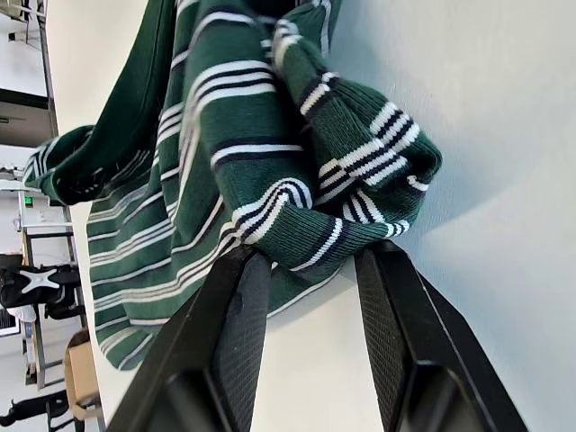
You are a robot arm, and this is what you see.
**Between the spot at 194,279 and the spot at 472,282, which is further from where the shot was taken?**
The spot at 194,279.

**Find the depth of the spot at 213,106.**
9.0 centimeters.

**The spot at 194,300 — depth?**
6.3 centimeters.

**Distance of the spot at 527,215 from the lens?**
7.6 centimeters.

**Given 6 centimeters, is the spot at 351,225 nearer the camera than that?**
No.

